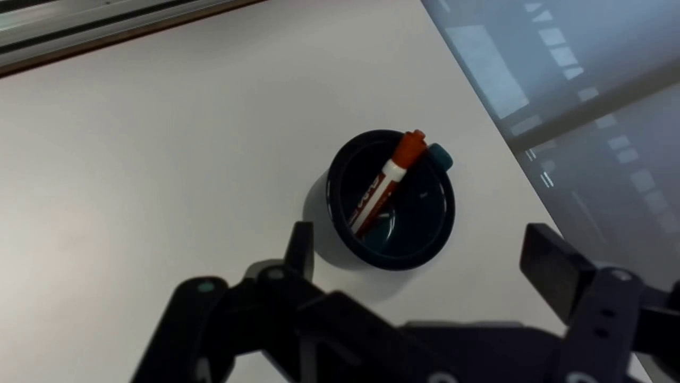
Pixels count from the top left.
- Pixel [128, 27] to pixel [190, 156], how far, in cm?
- 12.7 centimetres
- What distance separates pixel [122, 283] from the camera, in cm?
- 29.6 centimetres
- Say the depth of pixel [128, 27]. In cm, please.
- 34.1 centimetres
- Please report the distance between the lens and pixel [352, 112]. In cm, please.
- 39.9 centimetres
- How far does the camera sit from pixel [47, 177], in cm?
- 29.6 centimetres
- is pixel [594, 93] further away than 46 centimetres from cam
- Yep
